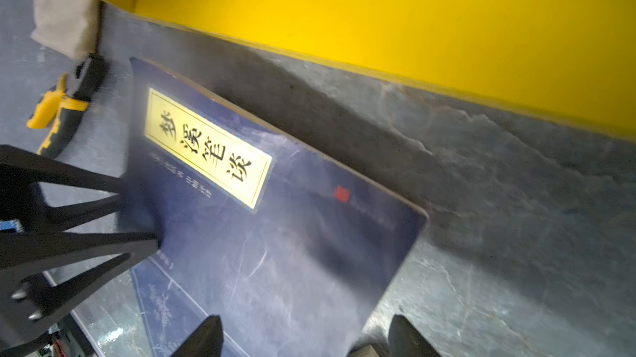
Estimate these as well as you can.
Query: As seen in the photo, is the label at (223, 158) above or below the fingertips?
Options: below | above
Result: above
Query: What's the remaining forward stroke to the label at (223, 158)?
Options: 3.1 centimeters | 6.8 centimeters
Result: 6.8 centimeters
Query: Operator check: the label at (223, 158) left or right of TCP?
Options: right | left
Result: left
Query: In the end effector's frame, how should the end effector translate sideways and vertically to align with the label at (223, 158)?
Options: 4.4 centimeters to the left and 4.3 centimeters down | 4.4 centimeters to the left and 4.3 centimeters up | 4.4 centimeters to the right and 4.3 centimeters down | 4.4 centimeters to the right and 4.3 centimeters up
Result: 4.4 centimeters to the left and 4.3 centimeters up
